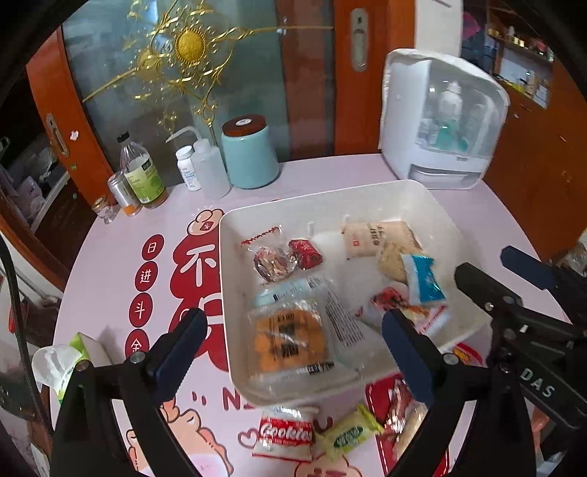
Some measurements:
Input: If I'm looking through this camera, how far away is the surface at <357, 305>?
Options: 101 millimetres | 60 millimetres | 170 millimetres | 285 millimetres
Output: 285 millimetres
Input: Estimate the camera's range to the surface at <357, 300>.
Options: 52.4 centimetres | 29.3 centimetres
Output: 29.3 centimetres
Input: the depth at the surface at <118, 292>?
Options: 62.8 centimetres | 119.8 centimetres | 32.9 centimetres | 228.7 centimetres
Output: 32.9 centimetres
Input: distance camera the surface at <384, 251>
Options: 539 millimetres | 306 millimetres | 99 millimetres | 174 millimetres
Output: 306 millimetres
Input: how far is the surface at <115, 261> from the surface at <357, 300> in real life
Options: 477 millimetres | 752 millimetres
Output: 477 millimetres
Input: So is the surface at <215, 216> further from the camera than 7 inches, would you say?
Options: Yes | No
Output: Yes
